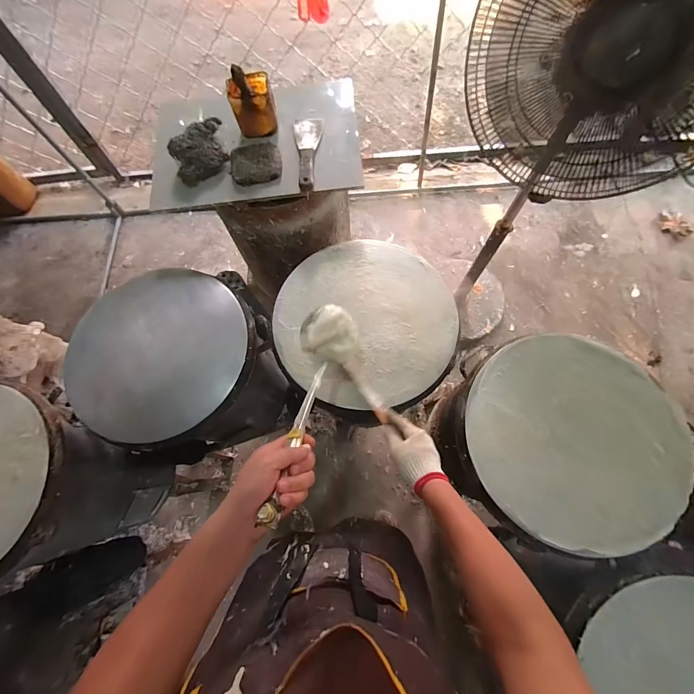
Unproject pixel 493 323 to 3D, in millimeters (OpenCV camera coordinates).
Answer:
(690, -113, 1557)

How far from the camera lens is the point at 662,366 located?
1568 mm

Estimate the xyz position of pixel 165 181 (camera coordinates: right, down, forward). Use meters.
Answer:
(-0.412, -0.377, 0.746)

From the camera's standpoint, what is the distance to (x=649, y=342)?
155.1cm

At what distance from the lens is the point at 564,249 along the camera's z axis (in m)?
1.725

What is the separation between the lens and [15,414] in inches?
25.63

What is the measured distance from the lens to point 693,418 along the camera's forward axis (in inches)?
59.97

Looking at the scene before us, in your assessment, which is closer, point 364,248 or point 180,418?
point 180,418

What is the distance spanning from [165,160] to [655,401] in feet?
3.654

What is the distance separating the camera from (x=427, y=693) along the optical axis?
0.834ft

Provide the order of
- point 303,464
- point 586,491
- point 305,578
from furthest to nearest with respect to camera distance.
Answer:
point 586,491
point 305,578
point 303,464

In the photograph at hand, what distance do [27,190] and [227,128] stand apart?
2.060m

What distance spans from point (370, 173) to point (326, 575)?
204.7 centimetres

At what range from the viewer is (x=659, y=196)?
180.7 cm

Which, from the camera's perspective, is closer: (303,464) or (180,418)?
(303,464)

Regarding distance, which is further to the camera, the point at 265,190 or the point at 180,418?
the point at 265,190

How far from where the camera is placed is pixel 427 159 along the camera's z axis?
201.3cm

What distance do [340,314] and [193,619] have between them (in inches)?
16.12

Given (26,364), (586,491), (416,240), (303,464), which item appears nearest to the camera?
(303,464)

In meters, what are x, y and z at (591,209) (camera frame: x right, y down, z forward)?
(1.315, -0.742, 1.787)

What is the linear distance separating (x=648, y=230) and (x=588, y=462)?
1839mm

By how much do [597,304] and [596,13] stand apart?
1.407 meters

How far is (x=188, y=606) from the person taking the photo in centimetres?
30.7
